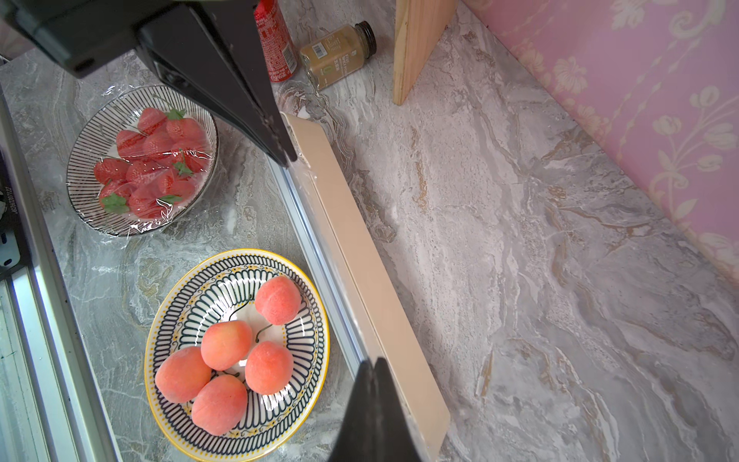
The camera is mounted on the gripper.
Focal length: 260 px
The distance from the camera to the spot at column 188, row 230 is 35.8 cm.
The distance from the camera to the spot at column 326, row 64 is 36.4 cm.
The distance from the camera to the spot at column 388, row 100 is 38.9 cm.
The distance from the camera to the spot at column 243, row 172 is 37.3 cm.
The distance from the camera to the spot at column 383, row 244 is 34.0 cm.
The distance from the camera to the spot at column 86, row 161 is 34.8 cm.
